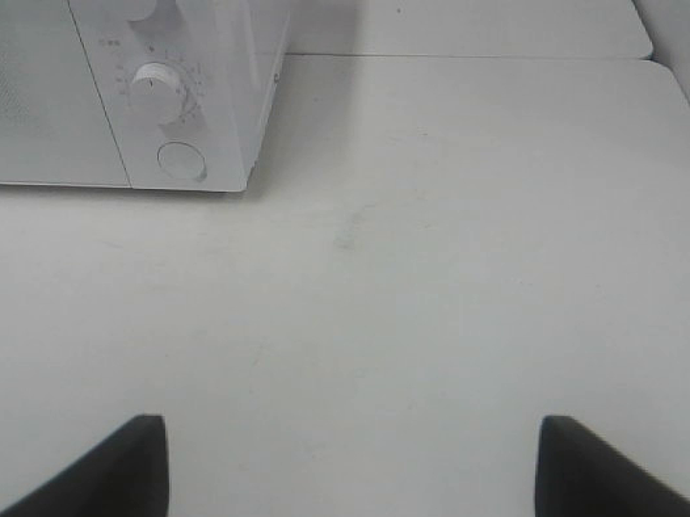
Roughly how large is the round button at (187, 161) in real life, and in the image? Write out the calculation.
Real size ≈ 3.5 cm
Edges: (159, 161), (203, 161)
Size in pixels = 203 - 159 = 44 px
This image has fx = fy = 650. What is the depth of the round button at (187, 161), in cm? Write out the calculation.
Distance from the camera = focal length * real size / size in pixels = 650 * 3.5 / 44 = 51.7 cm
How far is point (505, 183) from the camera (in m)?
0.559
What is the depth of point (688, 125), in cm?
61.4
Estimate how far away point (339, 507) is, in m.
0.369
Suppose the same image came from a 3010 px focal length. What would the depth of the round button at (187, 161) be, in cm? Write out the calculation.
Distance from the camera = focal length * real size / size in pixels = 3010 * 3.5 / 44 = 239.4 cm
